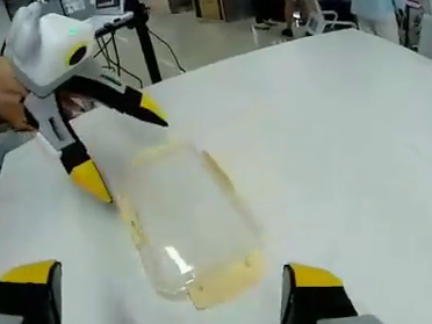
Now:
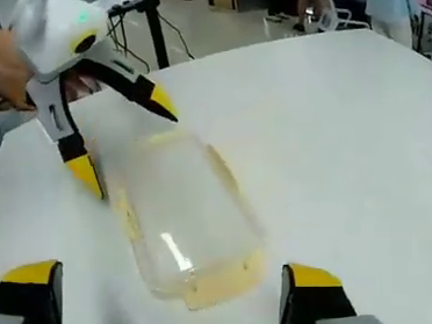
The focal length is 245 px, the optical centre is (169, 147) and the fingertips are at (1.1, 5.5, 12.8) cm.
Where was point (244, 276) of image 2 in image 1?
[247, 273]
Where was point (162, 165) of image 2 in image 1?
[161, 176]
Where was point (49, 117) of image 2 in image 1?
[49, 129]
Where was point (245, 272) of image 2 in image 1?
[248, 269]
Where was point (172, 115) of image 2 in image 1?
[163, 121]
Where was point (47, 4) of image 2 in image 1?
[39, 22]
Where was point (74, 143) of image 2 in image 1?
[77, 151]
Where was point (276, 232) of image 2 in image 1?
[275, 232]
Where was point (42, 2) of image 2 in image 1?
[35, 21]
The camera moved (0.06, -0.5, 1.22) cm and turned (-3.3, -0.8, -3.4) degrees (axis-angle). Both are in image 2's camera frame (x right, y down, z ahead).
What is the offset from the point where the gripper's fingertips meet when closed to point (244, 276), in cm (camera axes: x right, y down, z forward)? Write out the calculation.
Same point in image 1: (247, 273)
Lens distortion: large, but it mostly cancels out here
Without the rotation = (247, 273) rotated by (3.3, 0.8, 3.4) degrees = (242, 260)
Shift in y = 260 - 276 = -16 px
Pixels from centre = 260 - 147 = 113 px
Depth = (focal length × move down - pixels from centre × move ahead) / shift = (245 × (-0.5) - 113 × 1.22) / (-16) = (-122.5 - 137.86) / (-16) = -260.36 / (-16) = 16.3 cm
Right of the camera ≈ 5.7 cm
Down from the camera ≈ 10.0 cm
Offset = (right, down, depth) - fingertips = (5.7, 10.0, 16.3) - (1.1, 5.5, 12.8) = (4.6, 4.5, 3.5) cm
If I closed now, would that point be between the fingertips? no
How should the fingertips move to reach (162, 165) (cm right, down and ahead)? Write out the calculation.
Same point in image 1: (161, 176)
Lens distortion: small
Without the rotation = (161, 176) rotated by (3.3, 0.8, 3.4) degrees = (163, 161)
Shift in y = 161 - 165 = -4 px, too small to triangulate
Depth by eye ≈ 27.6 cm
Right of the camera = (x - centre x) × depth / focal length = (162 - 169) × 27.6 / 245 = -0.8 cm
Down from the camera = (y - centre y) × depth / focal length = (165 - 147) × 27.6 / 245 = 2.0 cm
Offset = (right, down, depth) - fingertips = (-0.8, 2.0, 27.6) - (1.1, 5.5, 12.8) = (-1.9, -3.5, 14.8) cm
If I closed now, would that point be between the fingertips? no
